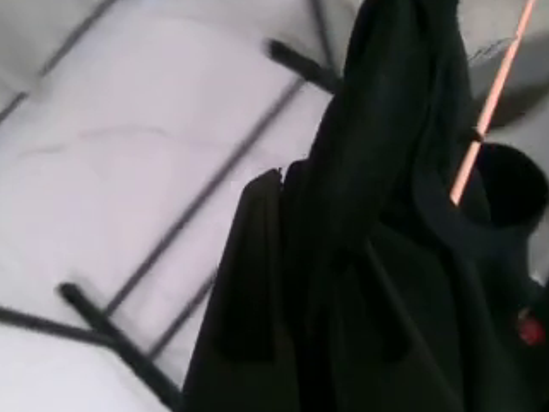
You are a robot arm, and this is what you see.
What distance separates point <36, 53> from the camera? No need to be exact. Answer in a sentence.
The z-distance from the camera to point <36, 53> is 1.4 m.
What's the depth of point <110, 2> in this frame? No need to be exact. Answer in a sentence.
Point <110, 2> sits 1.5 m from the camera.
In the actual world, point <175, 344> is how far from point <108, 199>? No need to be exact. Answer in a sentence.
From point <175, 344> to point <108, 199> it is 0.4 m.
Measure point <110, 2> to point <187, 300>, straight line. No need to be exact. Answer in a sentence.
The distance of point <110, 2> from point <187, 300> is about 0.9 m.
please estimate depth for point <108, 199>
No need to be exact. Answer in a sentence.
The camera is separated from point <108, 199> by 1.3 m.
What distance separates point <187, 300> from the camera? No need to be exact. Answer in a sentence.
In this image, the depth of point <187, 300> is roughly 1.1 m.
